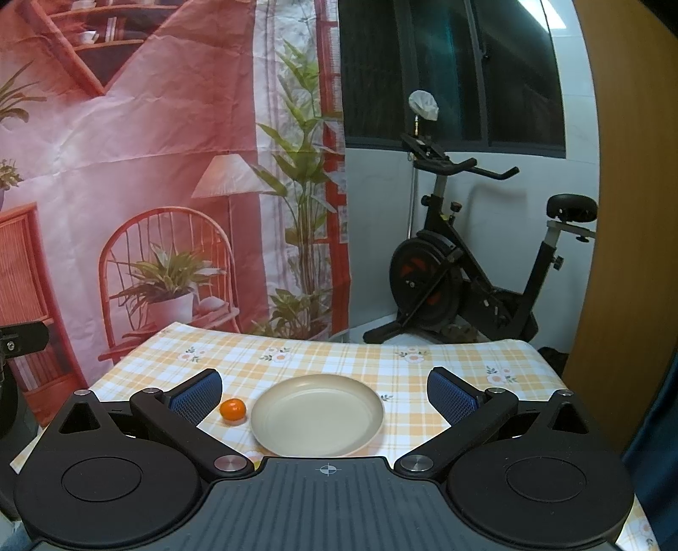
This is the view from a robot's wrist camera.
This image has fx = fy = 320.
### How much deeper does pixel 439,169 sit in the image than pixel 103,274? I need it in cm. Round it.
41 cm more distance.

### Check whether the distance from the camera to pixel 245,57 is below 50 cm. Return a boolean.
False

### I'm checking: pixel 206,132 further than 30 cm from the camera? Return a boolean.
True

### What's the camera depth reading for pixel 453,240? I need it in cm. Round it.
Close to 132 cm.

